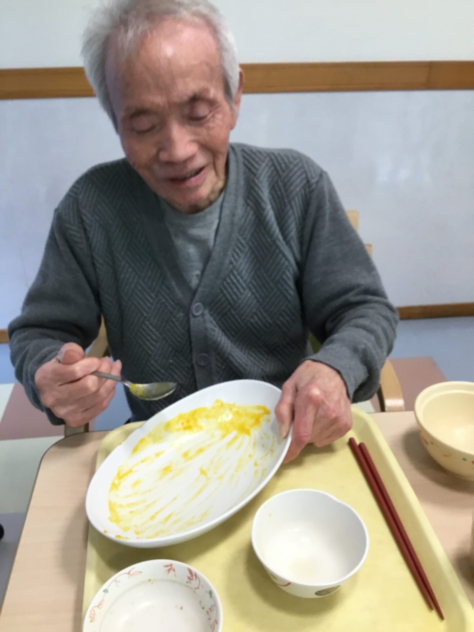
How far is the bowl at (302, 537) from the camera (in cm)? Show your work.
Edge pixels: (251, 542), (369, 542)
Physical size ≈ 11.7 cm
Size in pixels = 369 - 251 = 118 px
Focal length ≈ 570 px
Depth = focal length · physical size / size in pixels = 570 · 11.7 / 118 = 56.5 cm
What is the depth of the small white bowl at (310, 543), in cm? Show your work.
Edge pixels: (251, 543), (369, 543)
Physical size ≈ 11.7 cm
Size in pixels = 369 - 251 = 118 px
Depth = focal length · physical size / size in pixels = 570 · 11.7 / 118 = 56.5 cm
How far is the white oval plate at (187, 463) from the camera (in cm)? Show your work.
Edge pixels: (89, 522), (280, 389)
Physical size ≈ 26.1 cm
Size in pixels = √((280 - 89)² + (522 - 389)²) = 233 px
Depth = focal length · physical size / size in pixels = 570 · 26.1 / 233 = 63.8 cm
